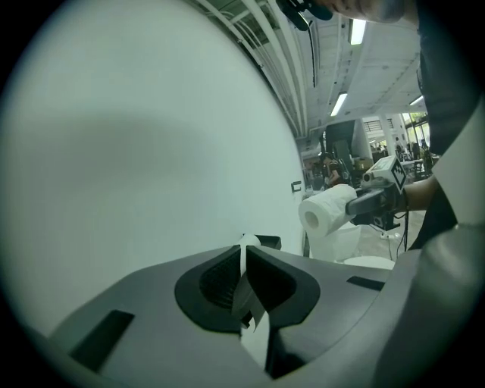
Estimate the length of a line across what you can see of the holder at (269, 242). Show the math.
True span ≈ 4.6 cm
Edge pixels: (260, 241), (281, 243)
Span in the image = √((281 - 260)² + (243 - 241)²) = 21 px
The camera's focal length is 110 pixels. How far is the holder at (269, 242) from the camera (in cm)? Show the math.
Depth = focal length × true span / span in the image = 110 × 4.6 / 21 = 24.1 cm
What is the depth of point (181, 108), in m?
0.181
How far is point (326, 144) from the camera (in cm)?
465.3
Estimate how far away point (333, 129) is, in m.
4.205
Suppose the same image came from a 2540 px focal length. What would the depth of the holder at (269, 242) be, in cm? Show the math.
Depth = focal length × true span / span in the image = 2540 × 4.6 / 21 = 556.4 cm
